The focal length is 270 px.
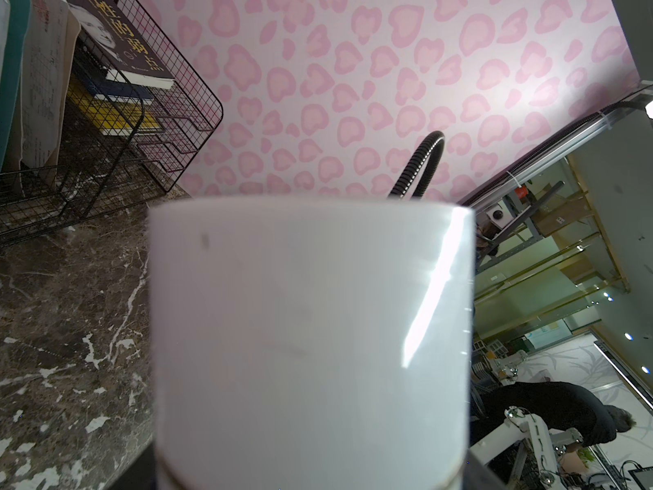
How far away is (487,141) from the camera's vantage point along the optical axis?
0.732 m

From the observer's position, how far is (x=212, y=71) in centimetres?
64.7

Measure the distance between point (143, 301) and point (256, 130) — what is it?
1.555 ft

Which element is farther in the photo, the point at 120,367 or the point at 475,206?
the point at 475,206

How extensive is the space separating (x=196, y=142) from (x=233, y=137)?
0.322 feet

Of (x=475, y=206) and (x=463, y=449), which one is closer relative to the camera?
(x=463, y=449)

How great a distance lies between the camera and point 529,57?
64.2 cm

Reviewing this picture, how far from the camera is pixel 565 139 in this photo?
69.2cm

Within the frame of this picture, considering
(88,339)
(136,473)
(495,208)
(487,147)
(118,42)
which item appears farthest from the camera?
(495,208)

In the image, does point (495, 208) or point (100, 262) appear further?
point (495, 208)

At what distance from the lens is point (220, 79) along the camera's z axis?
25.78 inches

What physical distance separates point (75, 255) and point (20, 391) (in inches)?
7.90

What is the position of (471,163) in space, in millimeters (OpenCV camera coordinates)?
(380, -204, 760)

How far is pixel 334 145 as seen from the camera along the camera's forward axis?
73.6 cm

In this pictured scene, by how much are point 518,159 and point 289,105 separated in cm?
60.3

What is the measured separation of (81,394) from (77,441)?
53 millimetres

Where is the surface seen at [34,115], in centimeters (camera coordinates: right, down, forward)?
(-40.7, -17.0, 34.8)

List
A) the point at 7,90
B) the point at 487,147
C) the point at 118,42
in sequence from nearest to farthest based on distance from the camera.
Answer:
the point at 7,90, the point at 118,42, the point at 487,147

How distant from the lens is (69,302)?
386 mm

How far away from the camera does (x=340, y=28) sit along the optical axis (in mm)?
611

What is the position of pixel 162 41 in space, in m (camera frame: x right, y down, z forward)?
(-0.380, -0.439, 0.600)

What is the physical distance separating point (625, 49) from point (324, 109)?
25.41 inches

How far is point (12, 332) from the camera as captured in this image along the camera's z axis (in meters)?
0.321
